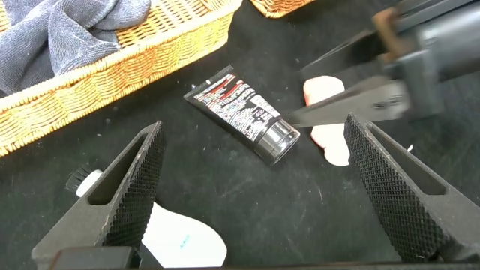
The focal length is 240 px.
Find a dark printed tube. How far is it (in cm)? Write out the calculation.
Position in the image: (223, 97)
Endpoints: (229, 129), (261, 97)
Apparent span = √((261 - 229)² + (129 - 97)²) = 45 px
Real span ≈ 5.1 cm
Depth = focal length × real span / apparent span = 240 × 5.1 / 45 = 27.2 cm
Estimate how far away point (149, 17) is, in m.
0.295
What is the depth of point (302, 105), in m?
0.320
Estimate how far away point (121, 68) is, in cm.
22.6
